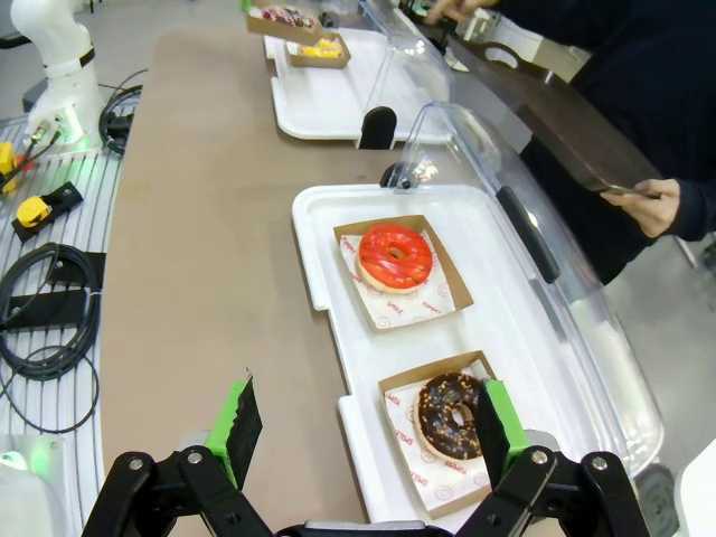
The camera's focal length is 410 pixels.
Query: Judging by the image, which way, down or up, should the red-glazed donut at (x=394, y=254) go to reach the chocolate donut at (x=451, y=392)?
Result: down
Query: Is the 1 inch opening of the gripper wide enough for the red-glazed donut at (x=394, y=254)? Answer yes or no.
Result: no
